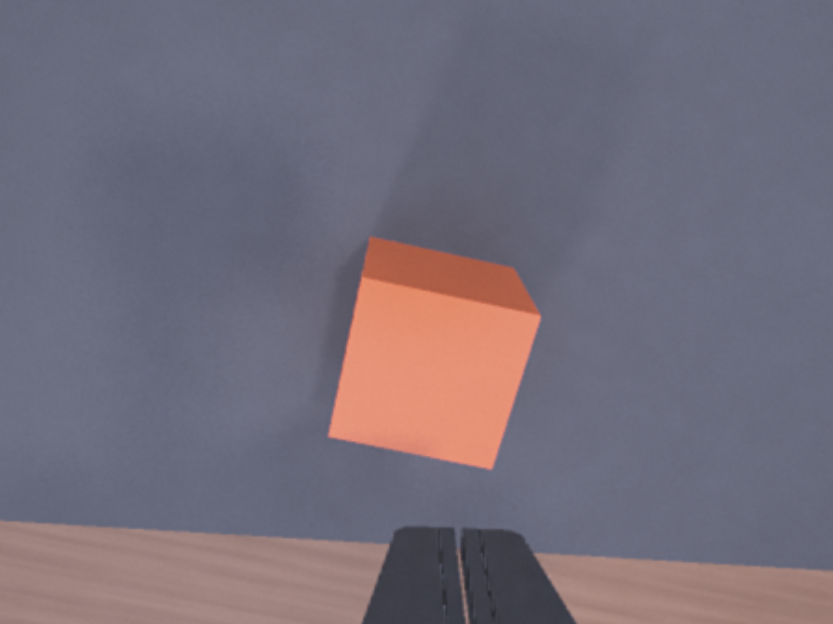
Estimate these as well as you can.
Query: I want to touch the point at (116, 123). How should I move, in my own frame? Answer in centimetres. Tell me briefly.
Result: The fingertips need to go 6.8 cm left, 4.6 cm up and 8.0 cm forward.
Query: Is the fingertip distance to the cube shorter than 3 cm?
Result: nope
